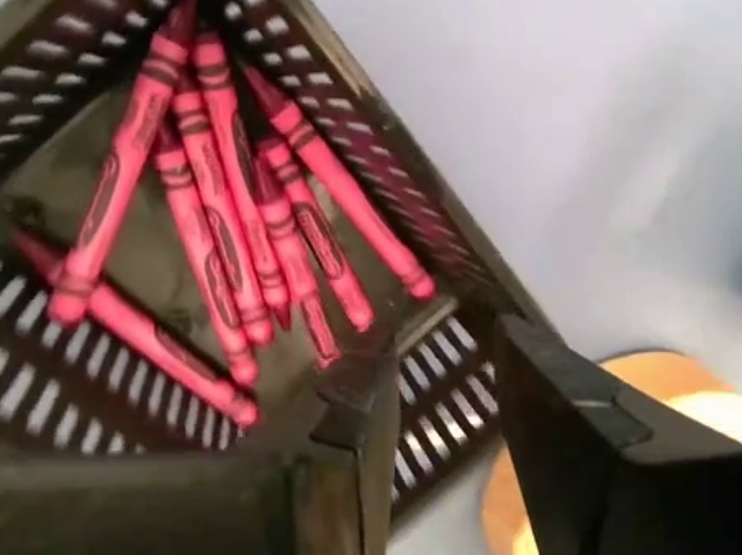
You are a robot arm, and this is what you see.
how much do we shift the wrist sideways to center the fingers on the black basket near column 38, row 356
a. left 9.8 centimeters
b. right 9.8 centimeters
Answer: a
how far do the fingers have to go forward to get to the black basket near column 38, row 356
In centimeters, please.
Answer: 1.8 centimeters.
